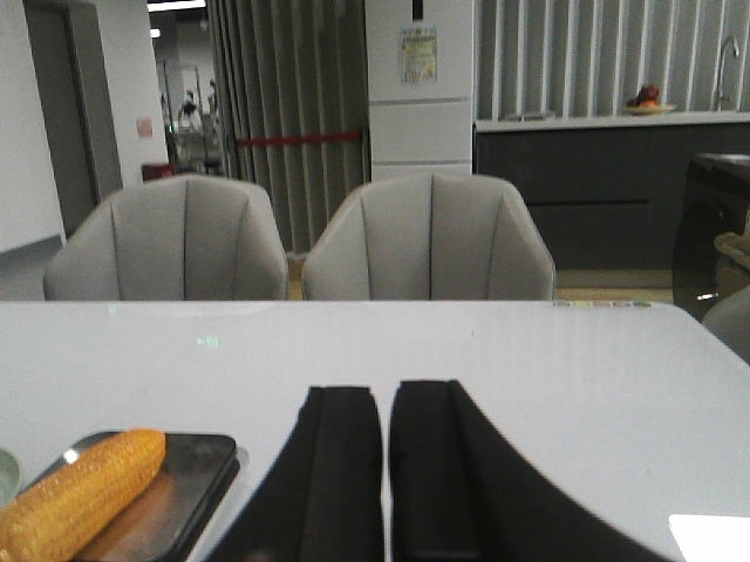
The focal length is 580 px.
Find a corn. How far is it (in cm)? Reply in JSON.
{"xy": [50, 521], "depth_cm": 33.3}
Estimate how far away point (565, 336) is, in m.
0.741
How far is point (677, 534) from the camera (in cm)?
39.9
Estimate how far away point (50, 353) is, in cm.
76.4
